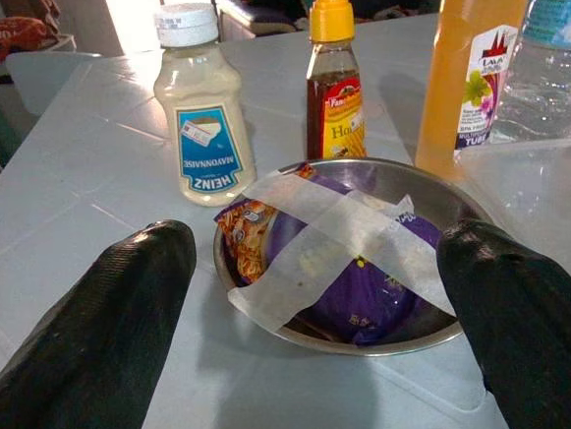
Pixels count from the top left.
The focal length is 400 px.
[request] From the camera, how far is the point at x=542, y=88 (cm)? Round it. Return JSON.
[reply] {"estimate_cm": 32}
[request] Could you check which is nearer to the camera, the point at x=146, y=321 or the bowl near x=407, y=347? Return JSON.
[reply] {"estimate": "point at x=146, y=321"}
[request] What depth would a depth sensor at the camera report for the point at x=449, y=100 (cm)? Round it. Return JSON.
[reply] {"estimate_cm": 29}
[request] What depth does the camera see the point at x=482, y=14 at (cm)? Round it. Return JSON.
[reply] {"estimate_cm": 25}
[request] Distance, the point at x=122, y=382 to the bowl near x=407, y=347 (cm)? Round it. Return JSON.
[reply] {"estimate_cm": 14}
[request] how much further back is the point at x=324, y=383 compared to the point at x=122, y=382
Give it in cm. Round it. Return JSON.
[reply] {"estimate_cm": 13}
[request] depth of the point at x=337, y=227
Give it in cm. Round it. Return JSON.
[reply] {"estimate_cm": 24}
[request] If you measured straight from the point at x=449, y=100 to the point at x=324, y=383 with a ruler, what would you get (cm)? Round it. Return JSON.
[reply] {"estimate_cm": 22}
